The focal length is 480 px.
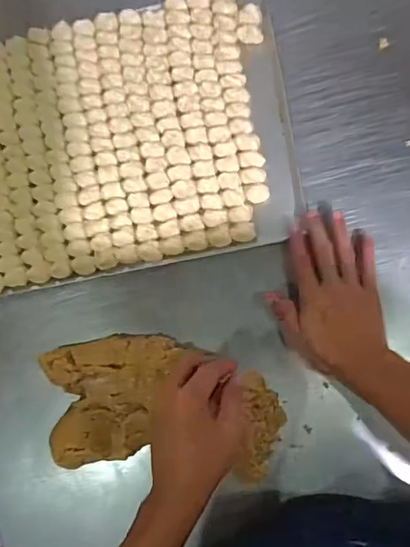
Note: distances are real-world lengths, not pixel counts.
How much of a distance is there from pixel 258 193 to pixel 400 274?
0.208m

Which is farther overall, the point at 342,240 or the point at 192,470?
the point at 342,240

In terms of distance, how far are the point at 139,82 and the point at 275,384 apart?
0.428m

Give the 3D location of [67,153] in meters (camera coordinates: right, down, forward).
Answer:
(-0.179, -0.154, 0.654)

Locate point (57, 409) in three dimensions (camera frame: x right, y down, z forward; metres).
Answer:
(-0.202, 0.188, 0.644)

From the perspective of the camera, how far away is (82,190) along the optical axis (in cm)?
64.3

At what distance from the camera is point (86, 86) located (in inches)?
26.29

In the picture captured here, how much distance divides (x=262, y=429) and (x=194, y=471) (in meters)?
0.151

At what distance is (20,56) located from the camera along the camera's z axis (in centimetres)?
68.8

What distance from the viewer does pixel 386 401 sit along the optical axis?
0.455 m

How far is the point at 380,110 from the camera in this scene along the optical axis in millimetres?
617

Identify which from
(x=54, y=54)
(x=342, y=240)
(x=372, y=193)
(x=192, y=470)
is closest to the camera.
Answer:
(x=192, y=470)

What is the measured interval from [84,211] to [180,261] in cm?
14.0

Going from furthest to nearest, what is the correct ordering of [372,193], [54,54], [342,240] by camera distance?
[54,54], [372,193], [342,240]

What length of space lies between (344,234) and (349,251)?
0.024m

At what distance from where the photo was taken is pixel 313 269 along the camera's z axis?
544 mm

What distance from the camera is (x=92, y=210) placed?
636 millimetres

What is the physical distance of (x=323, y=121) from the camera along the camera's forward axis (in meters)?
0.627

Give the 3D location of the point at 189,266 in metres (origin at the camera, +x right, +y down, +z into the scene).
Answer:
(-0.019, -0.008, 0.627)

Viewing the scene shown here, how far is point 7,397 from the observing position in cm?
63.0

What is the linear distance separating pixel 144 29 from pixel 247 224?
293 millimetres

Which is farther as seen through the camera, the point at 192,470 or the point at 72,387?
the point at 72,387

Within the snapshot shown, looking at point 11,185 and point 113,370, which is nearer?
point 113,370
